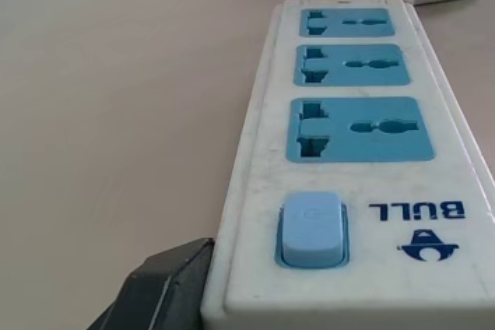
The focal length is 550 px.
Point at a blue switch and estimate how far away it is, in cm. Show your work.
Location: (311, 242)
Endpoints: (278, 230), (346, 230)
Size in the image = 346 - 278 = 68 px
Real size ≈ 1.2 cm
Depth = focal length * real size / size in the image = 550 * 1.2 / 68 = 9.7 cm
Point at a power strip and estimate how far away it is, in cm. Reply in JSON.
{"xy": [374, 274], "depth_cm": 9.2}
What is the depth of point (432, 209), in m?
0.106
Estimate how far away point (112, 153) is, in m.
0.196
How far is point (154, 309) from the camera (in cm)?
7.5
